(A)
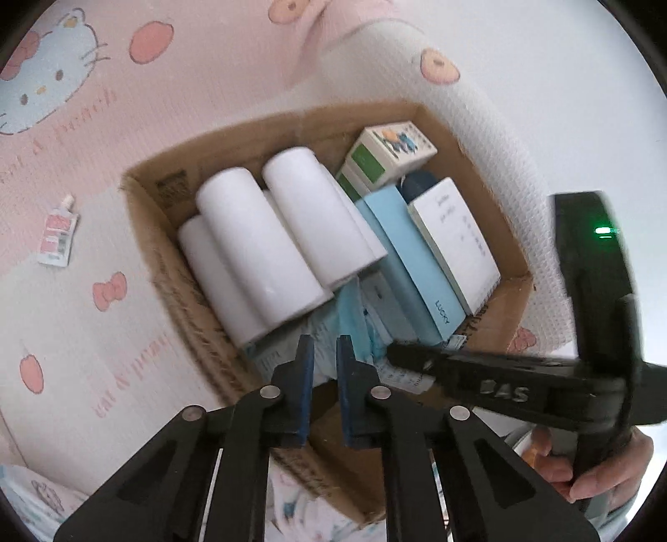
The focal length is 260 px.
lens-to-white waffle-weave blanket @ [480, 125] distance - 23.6 cm
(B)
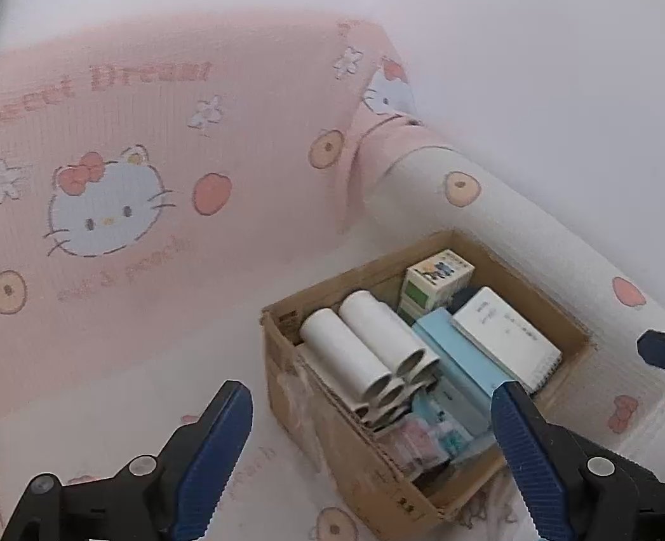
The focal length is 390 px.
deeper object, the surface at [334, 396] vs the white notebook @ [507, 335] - the white notebook @ [507, 335]
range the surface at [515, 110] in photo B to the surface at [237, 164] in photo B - 44.5 cm
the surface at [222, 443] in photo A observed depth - 6.6 cm
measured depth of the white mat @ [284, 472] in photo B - 42.8 cm
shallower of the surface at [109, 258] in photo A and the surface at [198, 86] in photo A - the surface at [109, 258] in photo A
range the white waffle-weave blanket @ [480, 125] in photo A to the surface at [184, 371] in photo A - 46.6 cm
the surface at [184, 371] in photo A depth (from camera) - 25.5 cm
